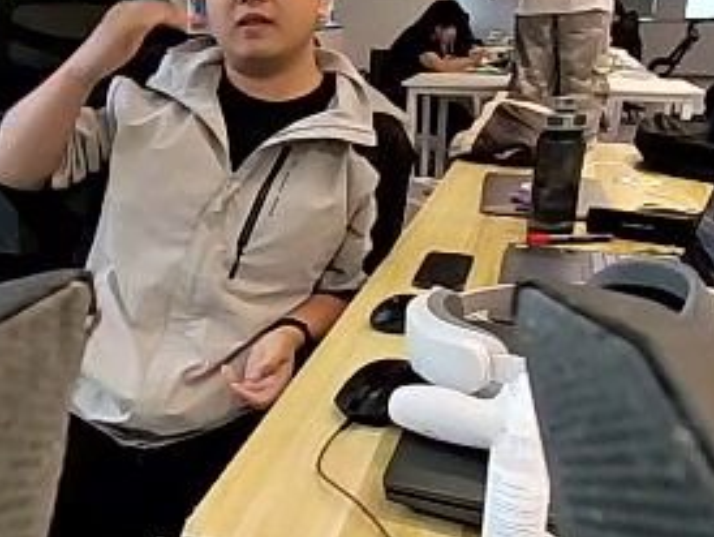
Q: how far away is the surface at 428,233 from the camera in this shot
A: 1329 mm
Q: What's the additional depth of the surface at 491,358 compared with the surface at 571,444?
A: 529 mm
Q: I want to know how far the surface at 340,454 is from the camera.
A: 640 mm
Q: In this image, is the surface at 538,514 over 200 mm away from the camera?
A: yes
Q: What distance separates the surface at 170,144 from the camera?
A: 957 mm
